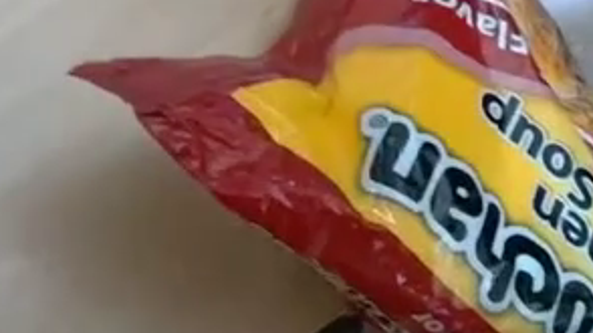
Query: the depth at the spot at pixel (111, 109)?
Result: 118 millimetres
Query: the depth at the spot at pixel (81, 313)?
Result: 104 millimetres
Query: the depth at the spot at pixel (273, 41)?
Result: 141 millimetres
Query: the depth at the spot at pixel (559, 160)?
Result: 116 millimetres
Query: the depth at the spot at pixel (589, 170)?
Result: 119 millimetres
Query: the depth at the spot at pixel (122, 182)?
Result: 115 millimetres
